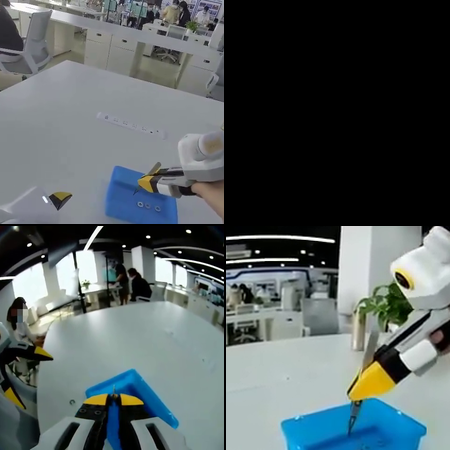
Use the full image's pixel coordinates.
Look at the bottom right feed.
Work out which of the point at <349, 279> and the point at <238, 295> is closer to the camera.
Answer:
the point at <349, 279>
how about the point at <342, 266>, is it farther than 2 m from the camera
Answer:
yep
Distance of the point at <369, 263> from the lens in meters?
Answer:
approximately 2.99 m
camera to the point at <310, 425> distance pls
Report lengths in meters.
Answer:
approximately 0.30 m
Judging from the image, how far is the point at <310, 425> from the point at <238, 295> in meters?
Answer:
approximately 4.98 m
